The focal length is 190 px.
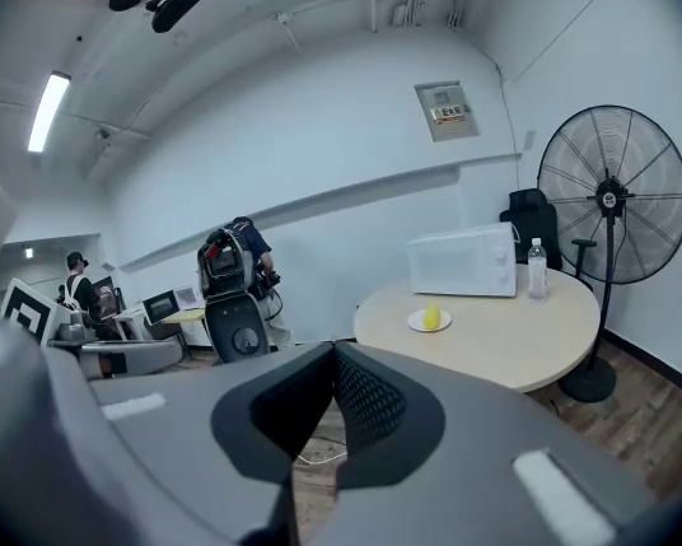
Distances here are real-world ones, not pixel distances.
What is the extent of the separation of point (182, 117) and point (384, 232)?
9.013ft

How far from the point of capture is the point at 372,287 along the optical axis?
1767mm

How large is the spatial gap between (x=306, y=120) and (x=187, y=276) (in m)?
2.26

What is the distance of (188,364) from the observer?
2.00 metres

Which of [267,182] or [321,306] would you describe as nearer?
[267,182]

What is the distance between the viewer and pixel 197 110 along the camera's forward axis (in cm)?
141.3

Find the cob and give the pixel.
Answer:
[433, 317]

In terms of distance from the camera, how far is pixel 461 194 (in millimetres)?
1435

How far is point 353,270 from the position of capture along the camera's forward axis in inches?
69.16

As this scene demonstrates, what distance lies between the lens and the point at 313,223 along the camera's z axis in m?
1.71

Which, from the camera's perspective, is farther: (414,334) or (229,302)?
(229,302)

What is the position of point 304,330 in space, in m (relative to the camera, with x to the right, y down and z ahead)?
(-0.377, 0.606, 1.977)

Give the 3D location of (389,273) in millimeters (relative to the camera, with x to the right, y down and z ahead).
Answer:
(443, 4, 1712)

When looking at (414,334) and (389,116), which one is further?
(389,116)

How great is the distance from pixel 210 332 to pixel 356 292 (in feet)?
4.05

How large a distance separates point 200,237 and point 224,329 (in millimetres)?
1496

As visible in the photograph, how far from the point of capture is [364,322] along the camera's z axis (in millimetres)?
800

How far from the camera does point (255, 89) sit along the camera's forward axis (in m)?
1.31
